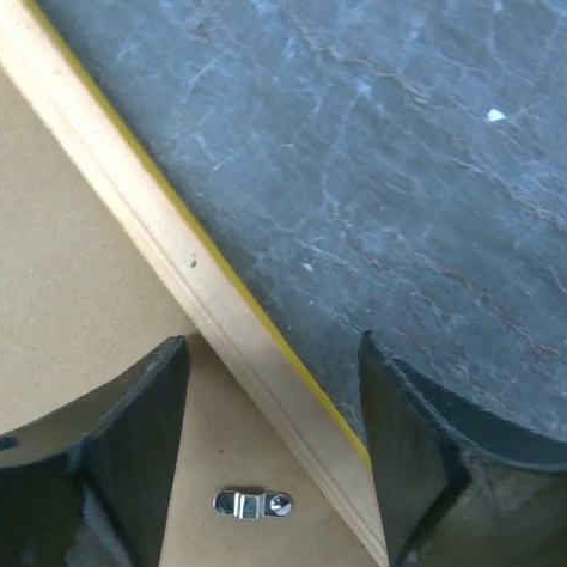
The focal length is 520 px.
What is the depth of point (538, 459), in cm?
6.3
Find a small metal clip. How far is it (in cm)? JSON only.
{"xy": [244, 505], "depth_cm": 16.4}
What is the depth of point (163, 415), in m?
0.115
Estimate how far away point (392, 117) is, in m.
0.158
